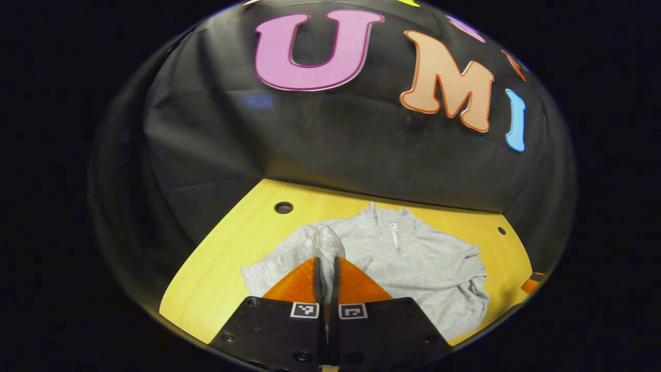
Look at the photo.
Of the two, the point at (386,150) and the point at (264,183), the farther is the point at (264,183).
The point at (244,229) lies at roughly 35 centimetres from the camera.
When the point at (339,190) and the point at (304,64) are compared by distance to the camera, the closer is the point at (304,64).
The distance of the point at (304,64) from the point at (386,150) is about 33 centimetres.
